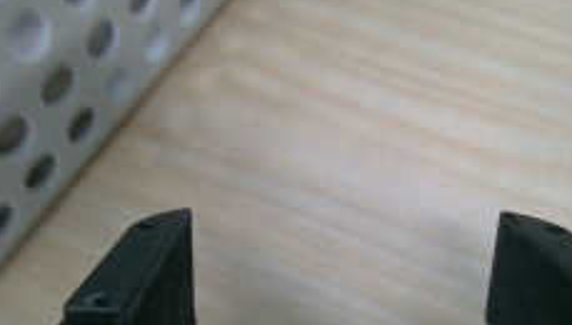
* **the spot at 163,13 depth estimate (cm):** 14.4
* **range to the spot at 510,183 (cm):** 13.2
* **deeper of the spot at 355,81 and the spot at 56,128:** spot at 355,81
* **the spot at 226,131 z distance from camera (cm):** 14.3
